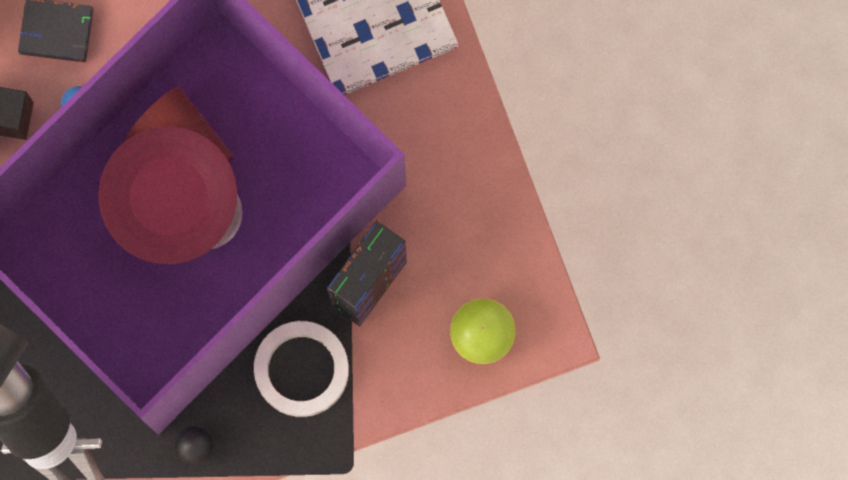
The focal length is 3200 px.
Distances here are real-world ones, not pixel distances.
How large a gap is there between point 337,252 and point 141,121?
10.61 inches

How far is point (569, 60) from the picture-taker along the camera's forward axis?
4.430m

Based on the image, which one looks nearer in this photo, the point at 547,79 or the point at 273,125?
the point at 273,125

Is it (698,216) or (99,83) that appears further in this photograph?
(698,216)

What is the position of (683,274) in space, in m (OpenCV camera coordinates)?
(0.356, 0.047, 4.389)

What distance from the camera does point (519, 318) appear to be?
3.640 metres

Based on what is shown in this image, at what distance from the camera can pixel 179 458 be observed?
3618 millimetres

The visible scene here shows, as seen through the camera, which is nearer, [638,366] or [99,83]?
[99,83]

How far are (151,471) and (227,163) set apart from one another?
36.3cm

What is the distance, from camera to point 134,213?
3.559 meters

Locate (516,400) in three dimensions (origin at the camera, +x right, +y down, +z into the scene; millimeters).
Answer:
(126, 219, 4365)

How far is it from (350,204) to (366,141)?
146 millimetres

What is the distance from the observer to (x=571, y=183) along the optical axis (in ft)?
14.457

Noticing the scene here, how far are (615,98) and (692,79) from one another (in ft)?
0.361

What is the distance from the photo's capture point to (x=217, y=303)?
3640 millimetres

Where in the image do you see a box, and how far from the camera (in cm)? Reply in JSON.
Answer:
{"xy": [368, 273], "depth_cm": 346.7}

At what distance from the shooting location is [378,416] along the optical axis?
11.893 ft

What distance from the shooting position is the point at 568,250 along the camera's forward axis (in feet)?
14.415
